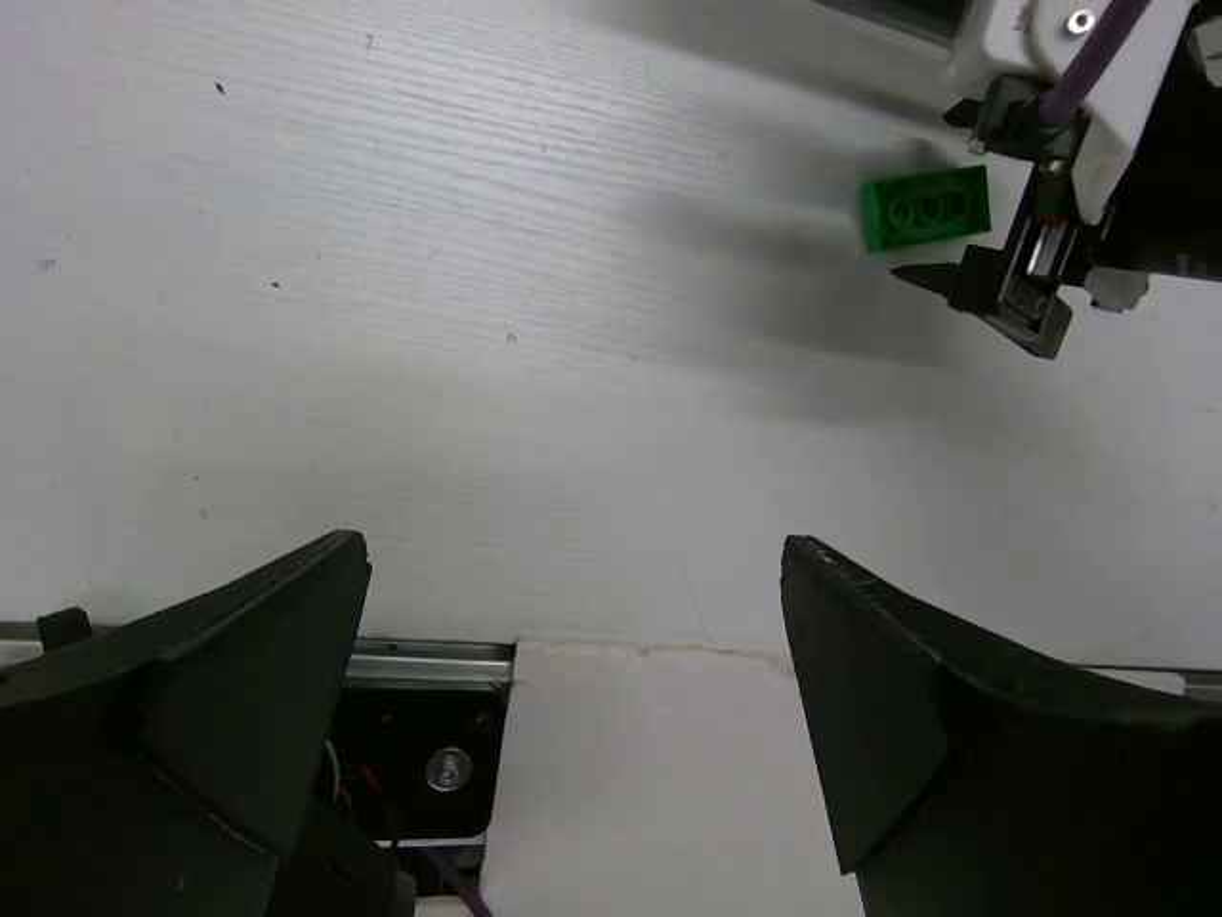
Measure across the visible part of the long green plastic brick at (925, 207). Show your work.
Real span ≈ 3.1 cm
Edge pixels: (921, 175), (930, 241)
Span in the image = √((930 - 921)² + (241 - 175)²) = 67 px
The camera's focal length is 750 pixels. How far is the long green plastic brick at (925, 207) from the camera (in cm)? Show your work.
Depth = focal length · real span / span in the image = 750 · 3.1 / 67 = 34.7 cm
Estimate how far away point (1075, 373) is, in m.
0.398
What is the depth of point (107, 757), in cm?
7.4
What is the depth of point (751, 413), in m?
0.350
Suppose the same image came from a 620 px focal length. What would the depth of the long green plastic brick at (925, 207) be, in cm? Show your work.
Depth = focal length · real span / span in the image = 620 · 3.1 / 67 = 28.7 cm
